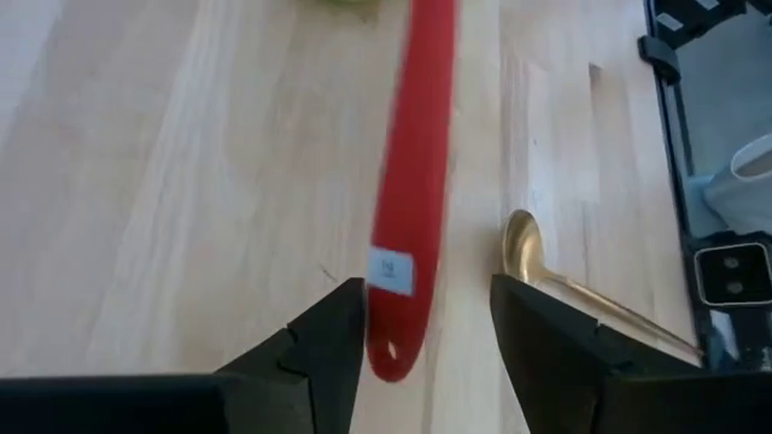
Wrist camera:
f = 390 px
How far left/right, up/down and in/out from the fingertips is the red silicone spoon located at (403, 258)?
Left 0.7 centimetres; up 1.4 centimetres; back 0.9 centimetres.
